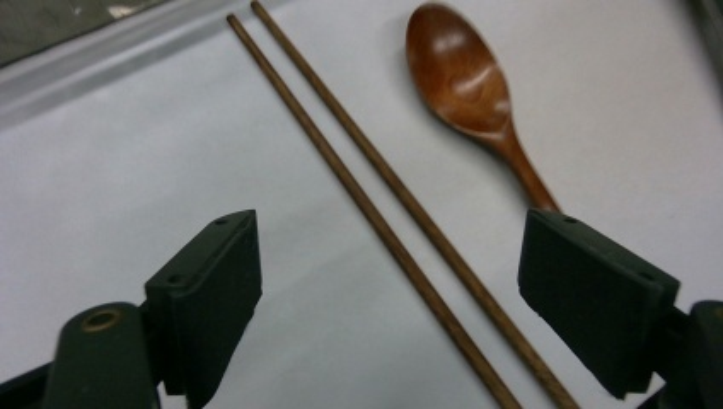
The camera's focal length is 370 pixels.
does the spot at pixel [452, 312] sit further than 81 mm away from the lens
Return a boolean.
true
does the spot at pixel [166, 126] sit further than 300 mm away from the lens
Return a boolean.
false
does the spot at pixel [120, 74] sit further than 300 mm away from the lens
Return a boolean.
false
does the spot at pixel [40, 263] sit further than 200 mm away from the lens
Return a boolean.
false
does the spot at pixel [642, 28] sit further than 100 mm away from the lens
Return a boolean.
true
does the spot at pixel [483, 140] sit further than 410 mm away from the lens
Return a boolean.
false
